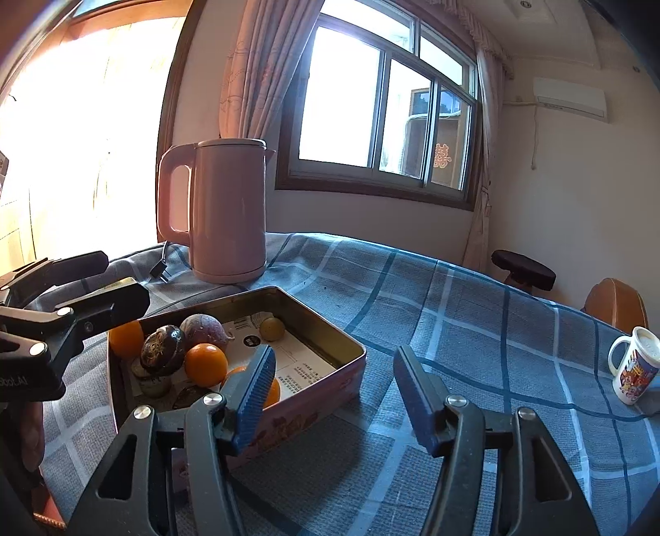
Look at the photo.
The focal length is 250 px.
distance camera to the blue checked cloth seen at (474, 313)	32.9 centimeters
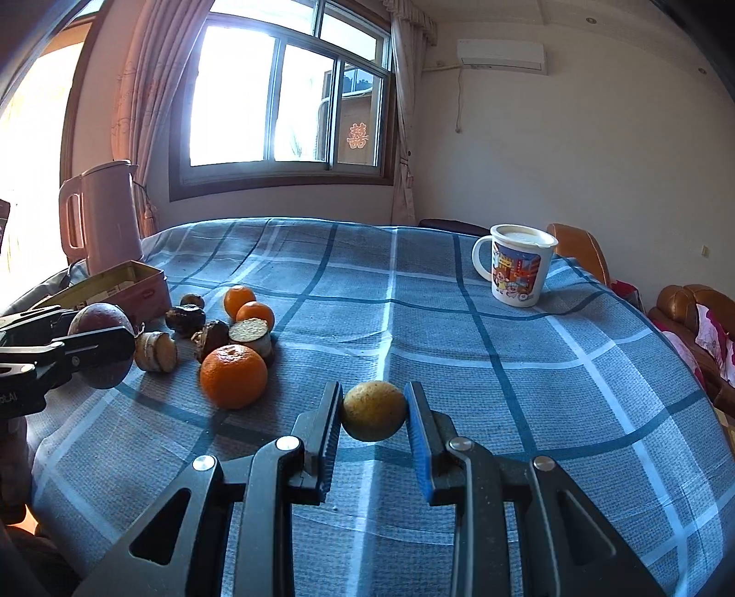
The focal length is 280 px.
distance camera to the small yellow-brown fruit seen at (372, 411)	10.1 centimeters
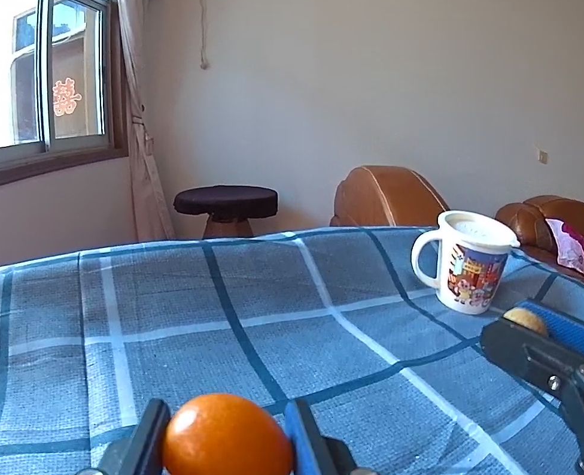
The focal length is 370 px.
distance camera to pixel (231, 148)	239.2 centimeters
